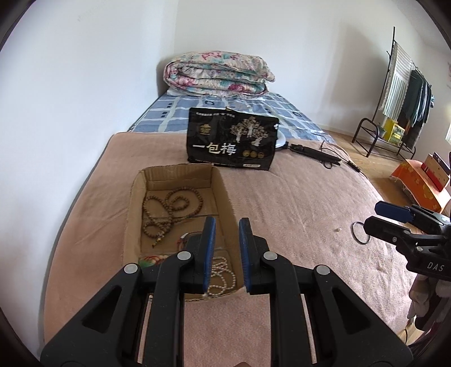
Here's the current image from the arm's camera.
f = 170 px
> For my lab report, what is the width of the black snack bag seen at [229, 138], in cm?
14.6 centimetres.
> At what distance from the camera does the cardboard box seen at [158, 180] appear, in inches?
14.3 inches.
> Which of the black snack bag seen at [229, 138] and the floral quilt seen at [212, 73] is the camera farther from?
The floral quilt.
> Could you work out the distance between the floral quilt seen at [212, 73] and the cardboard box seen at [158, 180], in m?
0.926 metres.
